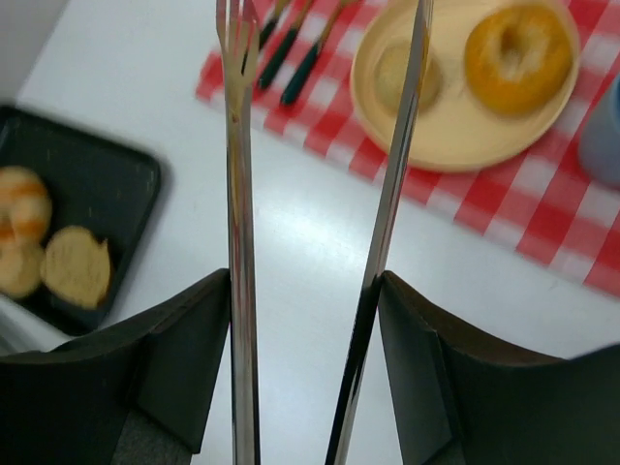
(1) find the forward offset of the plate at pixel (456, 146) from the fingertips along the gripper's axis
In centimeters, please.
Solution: 20.5 centimeters
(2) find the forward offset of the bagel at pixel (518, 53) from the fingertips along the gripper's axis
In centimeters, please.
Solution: 24.1 centimeters
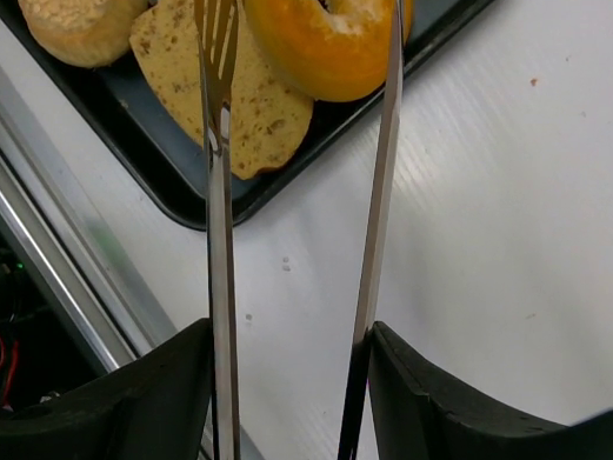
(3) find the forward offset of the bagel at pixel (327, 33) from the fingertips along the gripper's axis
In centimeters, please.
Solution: 13.1 centimeters
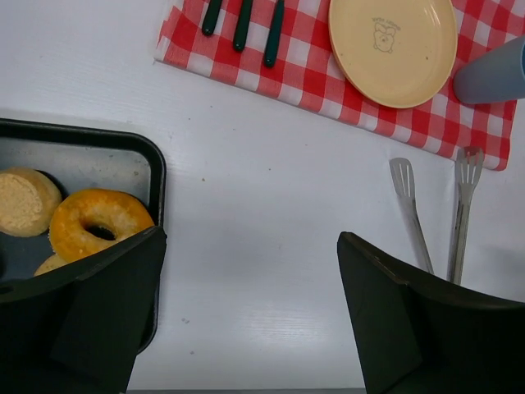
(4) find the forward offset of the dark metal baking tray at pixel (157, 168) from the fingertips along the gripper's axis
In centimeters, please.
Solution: 16.1 centimeters
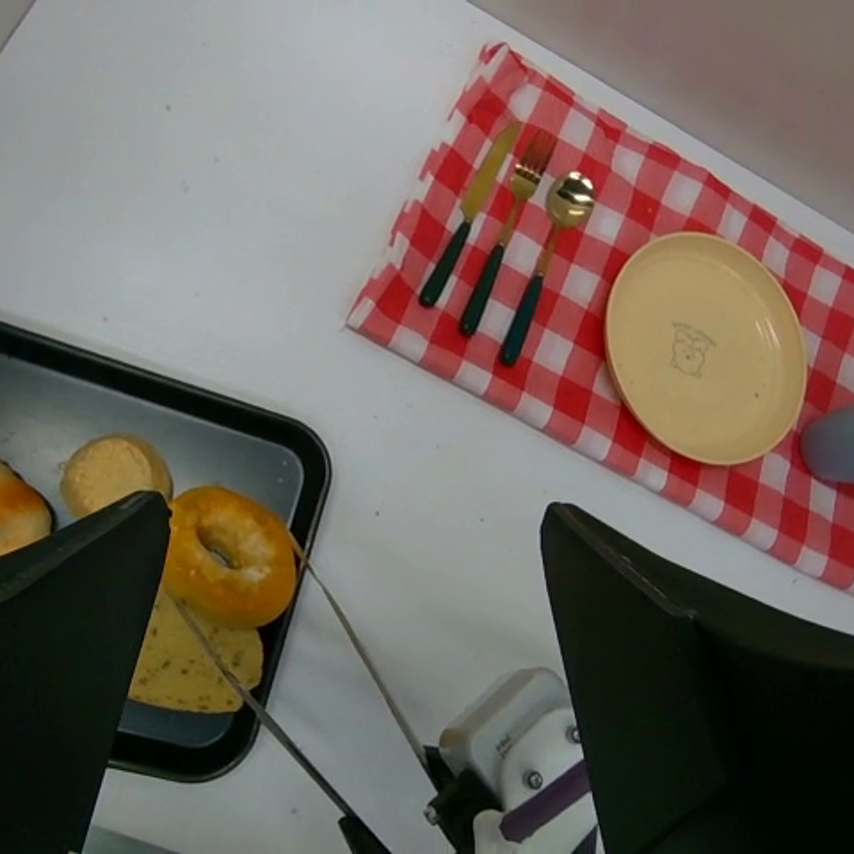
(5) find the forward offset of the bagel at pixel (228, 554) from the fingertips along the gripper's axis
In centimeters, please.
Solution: 14.2 centimeters
